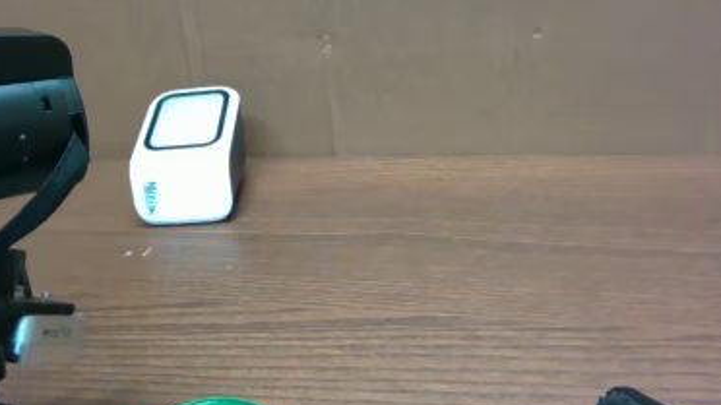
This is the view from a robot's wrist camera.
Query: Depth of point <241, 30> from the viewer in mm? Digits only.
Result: 610
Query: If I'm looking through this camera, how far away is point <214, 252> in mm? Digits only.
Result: 496
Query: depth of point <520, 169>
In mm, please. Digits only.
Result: 587
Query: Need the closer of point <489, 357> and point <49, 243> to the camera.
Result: point <489, 357>
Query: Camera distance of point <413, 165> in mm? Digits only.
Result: 615
